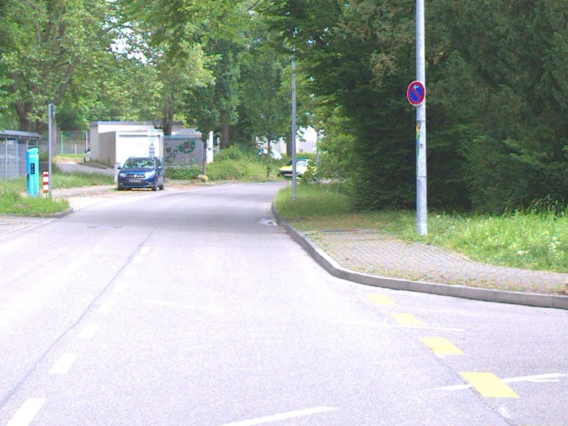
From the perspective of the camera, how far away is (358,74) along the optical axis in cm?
4777

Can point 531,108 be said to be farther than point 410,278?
Yes

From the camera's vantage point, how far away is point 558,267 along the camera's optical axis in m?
25.3

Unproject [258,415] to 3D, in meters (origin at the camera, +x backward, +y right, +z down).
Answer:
(-11.96, -0.16, 1.25)

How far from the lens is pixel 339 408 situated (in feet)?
40.5

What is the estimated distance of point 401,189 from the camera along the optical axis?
48.8m

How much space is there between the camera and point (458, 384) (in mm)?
13810

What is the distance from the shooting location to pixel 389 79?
46.3 meters

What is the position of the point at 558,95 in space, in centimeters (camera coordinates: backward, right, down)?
(-3555, 508, -216)

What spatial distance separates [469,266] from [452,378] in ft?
39.3

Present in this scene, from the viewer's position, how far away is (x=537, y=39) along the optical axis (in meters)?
35.8

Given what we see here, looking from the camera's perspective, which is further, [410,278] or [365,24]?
[365,24]

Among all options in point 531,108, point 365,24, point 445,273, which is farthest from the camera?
point 365,24

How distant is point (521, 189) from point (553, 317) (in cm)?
1957

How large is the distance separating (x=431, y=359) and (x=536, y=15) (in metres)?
21.1

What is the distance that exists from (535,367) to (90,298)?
7794 mm

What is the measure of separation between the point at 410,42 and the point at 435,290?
60.5ft

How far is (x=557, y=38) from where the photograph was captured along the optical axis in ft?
115

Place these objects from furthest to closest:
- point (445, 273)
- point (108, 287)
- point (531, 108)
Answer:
1. point (531, 108)
2. point (445, 273)
3. point (108, 287)

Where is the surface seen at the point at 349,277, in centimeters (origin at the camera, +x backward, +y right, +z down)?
(-2665, 91, 89)

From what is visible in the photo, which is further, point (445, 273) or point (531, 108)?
point (531, 108)

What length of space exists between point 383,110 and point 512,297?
2475cm

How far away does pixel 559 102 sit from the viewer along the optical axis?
3651 centimetres
